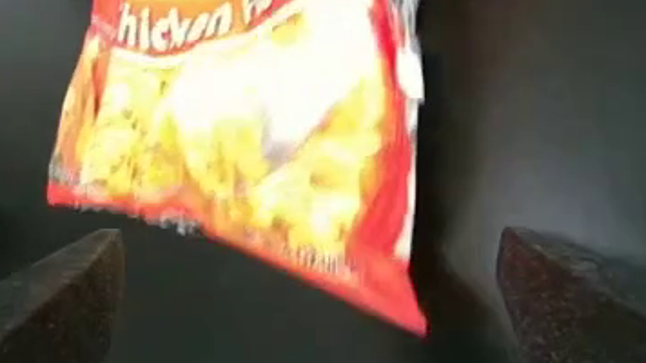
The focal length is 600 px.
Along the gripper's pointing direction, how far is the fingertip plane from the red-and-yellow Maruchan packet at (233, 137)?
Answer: Close to 0.036 meters.
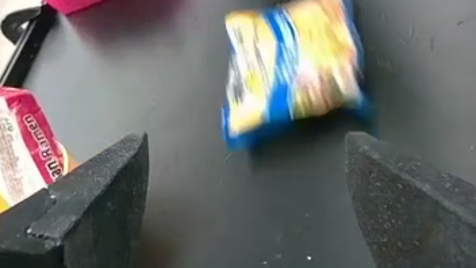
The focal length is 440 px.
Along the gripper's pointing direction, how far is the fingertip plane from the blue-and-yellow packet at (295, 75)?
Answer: Close to 0.209 meters.
